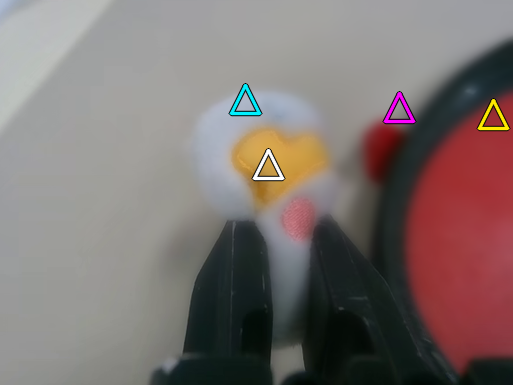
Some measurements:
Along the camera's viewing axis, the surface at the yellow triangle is 0.139 m out.
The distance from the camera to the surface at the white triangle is 0.086 m.
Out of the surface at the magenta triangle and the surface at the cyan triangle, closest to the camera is the surface at the cyan triangle.
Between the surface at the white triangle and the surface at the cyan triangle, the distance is 0.020 m.
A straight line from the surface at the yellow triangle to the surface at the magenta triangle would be 0.038 m long.
